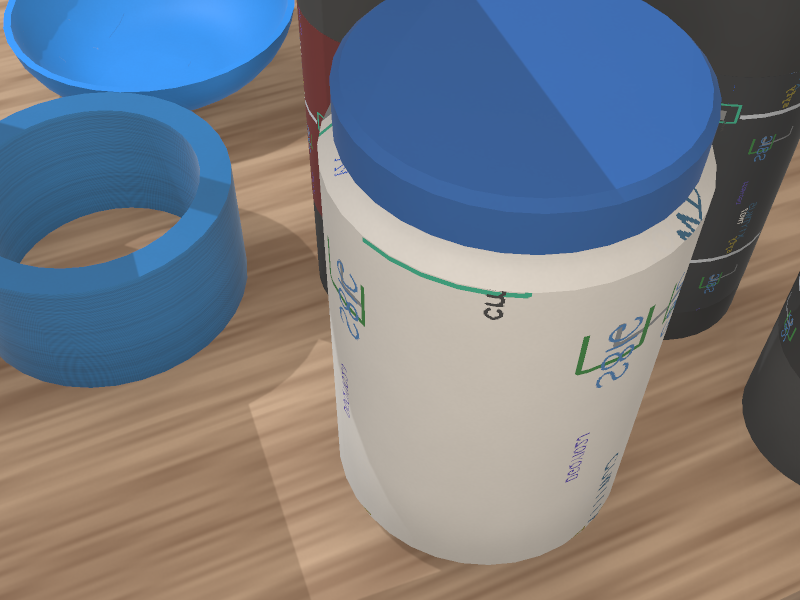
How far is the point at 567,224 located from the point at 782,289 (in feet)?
0.684

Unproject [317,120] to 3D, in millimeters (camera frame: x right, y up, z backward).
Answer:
(-25, 54, -290)

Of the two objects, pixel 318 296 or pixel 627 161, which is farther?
pixel 318 296

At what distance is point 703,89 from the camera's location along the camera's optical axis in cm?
19.8

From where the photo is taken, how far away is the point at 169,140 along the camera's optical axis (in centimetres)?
34.7

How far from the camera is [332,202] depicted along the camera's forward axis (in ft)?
0.676

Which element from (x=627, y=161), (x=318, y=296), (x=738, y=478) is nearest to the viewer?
(x=627, y=161)

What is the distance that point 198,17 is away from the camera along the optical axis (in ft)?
1.502

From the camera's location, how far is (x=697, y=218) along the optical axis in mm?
201

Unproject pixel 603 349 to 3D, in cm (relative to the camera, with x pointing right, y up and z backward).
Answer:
(4.4, -1.1, -20.9)

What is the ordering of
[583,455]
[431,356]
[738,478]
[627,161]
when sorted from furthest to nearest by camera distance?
[738,478] → [583,455] → [431,356] → [627,161]

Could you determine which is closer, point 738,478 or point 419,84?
point 419,84

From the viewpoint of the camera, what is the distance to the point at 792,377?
285mm

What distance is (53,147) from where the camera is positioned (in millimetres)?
351

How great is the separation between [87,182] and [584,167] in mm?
242

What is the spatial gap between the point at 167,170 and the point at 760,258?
0.225 metres

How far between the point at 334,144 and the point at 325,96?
7.2 centimetres

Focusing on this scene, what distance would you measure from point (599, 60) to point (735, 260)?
137 millimetres

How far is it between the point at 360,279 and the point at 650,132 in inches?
2.65

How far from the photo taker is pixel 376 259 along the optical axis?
0.200 meters

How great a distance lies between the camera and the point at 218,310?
334 mm

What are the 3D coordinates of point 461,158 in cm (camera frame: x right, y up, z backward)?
(1.2, 2.7, -18.4)
